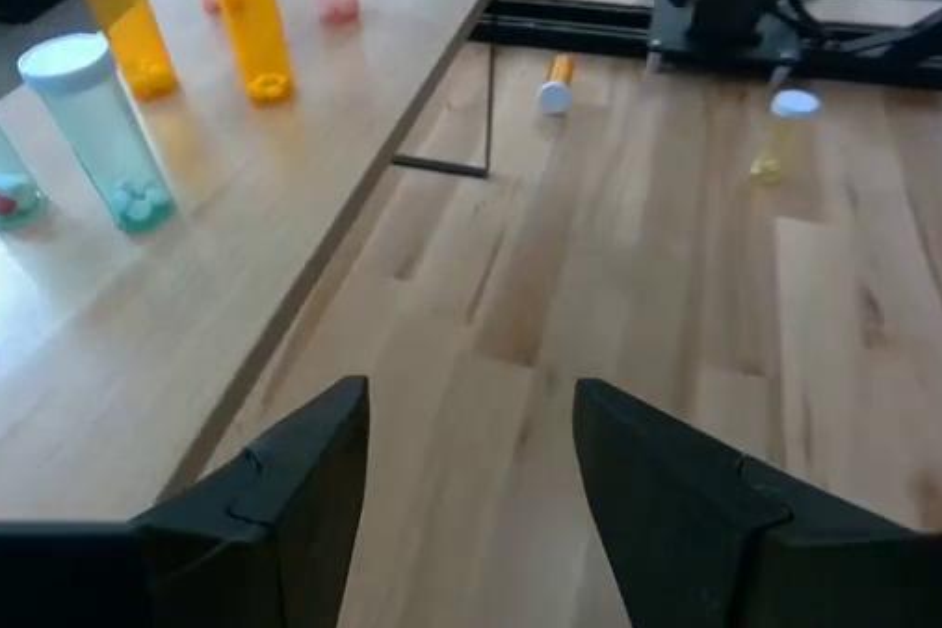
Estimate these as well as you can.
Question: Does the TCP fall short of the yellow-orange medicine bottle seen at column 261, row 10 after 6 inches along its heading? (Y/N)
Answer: Y.

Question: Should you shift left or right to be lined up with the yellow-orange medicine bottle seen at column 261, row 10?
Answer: left

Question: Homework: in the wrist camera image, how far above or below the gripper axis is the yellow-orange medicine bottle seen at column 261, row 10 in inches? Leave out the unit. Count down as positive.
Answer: -3.3

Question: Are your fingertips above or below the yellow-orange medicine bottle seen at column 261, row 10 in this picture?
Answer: Below.

